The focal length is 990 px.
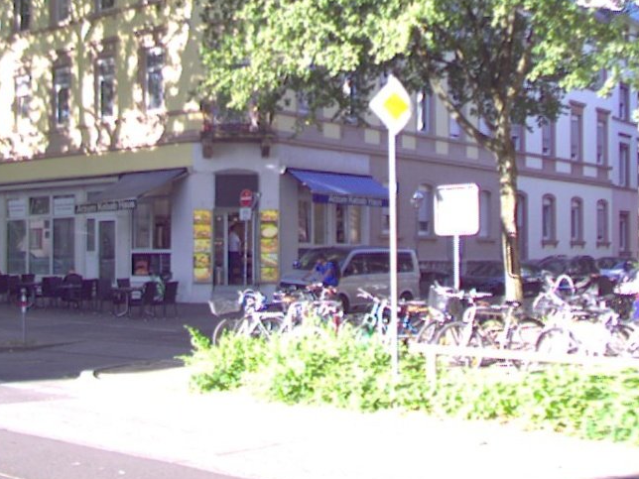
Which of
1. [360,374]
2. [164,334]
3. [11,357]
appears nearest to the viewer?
[360,374]

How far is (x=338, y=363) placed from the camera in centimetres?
1145

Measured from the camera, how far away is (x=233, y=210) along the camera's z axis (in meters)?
30.2

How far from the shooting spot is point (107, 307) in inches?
1123

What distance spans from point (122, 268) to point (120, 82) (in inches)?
230

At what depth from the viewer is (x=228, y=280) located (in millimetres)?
30329

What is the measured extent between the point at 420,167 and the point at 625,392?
27.9 metres

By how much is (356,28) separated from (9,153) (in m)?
21.0

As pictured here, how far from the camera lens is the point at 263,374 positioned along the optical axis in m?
10.9

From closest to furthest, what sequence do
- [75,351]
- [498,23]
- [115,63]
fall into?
[75,351] → [498,23] → [115,63]

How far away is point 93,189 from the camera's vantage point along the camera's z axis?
107ft

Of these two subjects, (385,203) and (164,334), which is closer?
(164,334)

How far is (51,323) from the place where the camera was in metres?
23.7

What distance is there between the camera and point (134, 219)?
3152 cm

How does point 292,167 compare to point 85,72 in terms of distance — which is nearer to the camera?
point 292,167

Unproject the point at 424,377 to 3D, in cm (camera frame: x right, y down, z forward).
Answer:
(98, 128, 951)

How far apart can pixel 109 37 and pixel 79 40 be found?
1.52 meters

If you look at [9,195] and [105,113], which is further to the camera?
[9,195]

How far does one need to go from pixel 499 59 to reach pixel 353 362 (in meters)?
15.4

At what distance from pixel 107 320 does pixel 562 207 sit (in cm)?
2645

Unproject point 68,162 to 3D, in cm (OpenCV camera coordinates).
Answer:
(-858, -257, 3333)

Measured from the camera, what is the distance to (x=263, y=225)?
1171 inches

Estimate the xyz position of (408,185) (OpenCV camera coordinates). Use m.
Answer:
(3.08, -1.86, 35.46)
